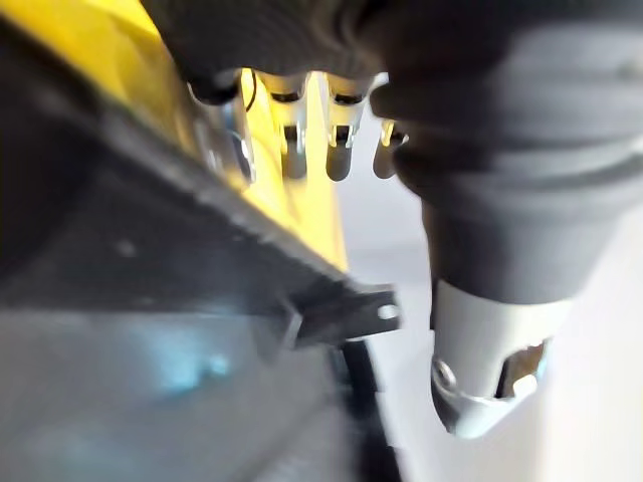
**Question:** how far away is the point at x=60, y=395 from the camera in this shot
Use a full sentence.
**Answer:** The distance from the camera to the point at x=60, y=395 is 6.4 cm.

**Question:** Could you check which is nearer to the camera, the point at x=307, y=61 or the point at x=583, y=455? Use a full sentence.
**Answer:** Between the point at x=307, y=61 and the point at x=583, y=455, the one more in the foreground is the point at x=307, y=61.

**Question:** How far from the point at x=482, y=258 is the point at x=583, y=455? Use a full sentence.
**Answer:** Measured in 3D, the distance from the point at x=583, y=455 to the point at x=482, y=258 is 66.4 cm.

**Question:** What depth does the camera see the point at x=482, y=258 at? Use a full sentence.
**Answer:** The range from the camera to the point at x=482, y=258 is 6.7 cm.

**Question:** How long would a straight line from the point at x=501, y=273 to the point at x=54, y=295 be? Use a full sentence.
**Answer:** distance from the point at x=501, y=273 to the point at x=54, y=295 is roughly 9.9 cm

